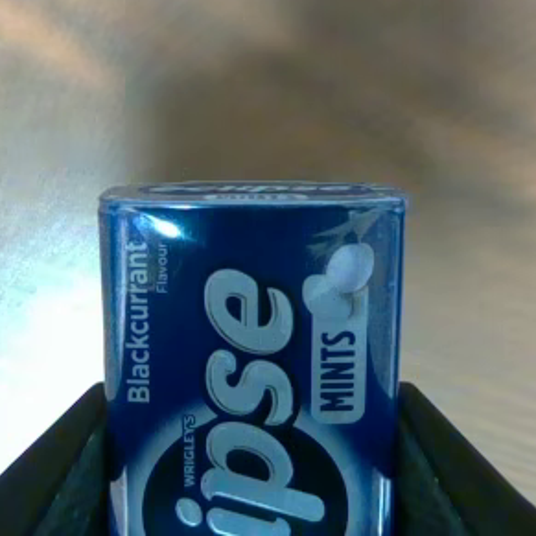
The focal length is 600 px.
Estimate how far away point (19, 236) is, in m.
0.142
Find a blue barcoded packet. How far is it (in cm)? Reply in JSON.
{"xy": [253, 266], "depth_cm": 7.2}
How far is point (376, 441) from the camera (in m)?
0.076
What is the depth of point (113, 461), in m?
0.077
